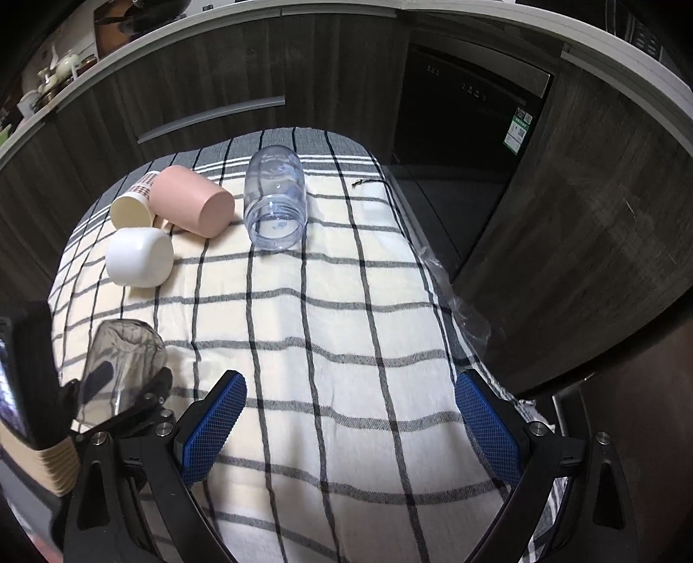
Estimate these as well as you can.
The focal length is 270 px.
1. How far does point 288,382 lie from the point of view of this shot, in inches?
7.9 in
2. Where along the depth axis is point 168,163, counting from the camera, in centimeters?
38.7 cm
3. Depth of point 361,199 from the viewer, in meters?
0.323 m
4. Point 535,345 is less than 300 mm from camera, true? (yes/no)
No
